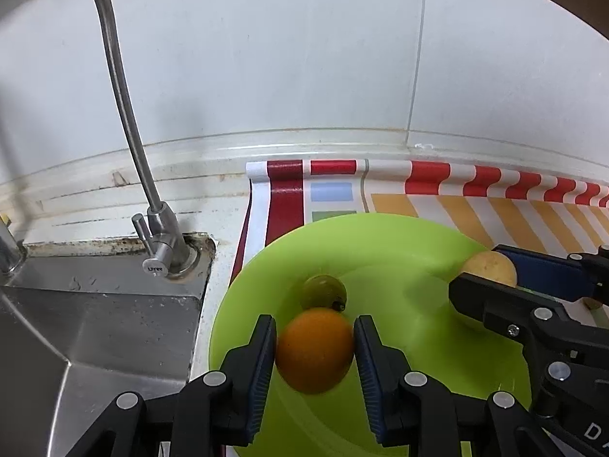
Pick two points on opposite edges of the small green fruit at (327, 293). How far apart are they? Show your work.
Physical size ≈ 2.7 cm
Edge pixels: (300, 292), (346, 294)
Apparent size = √((346 − 300)² + (294 − 292)²) = 46 px
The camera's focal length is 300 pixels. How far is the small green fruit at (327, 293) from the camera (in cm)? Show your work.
Depth = focal length × physical size / apparent size = 300 × 2.7 / 46 = 17.6 cm
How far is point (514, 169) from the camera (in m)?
0.272
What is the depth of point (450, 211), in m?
0.273
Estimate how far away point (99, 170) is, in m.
0.261
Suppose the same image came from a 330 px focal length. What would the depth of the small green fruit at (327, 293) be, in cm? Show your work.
Depth = focal length × physical size / apparent size = 330 × 2.7 / 46 = 19.4 cm
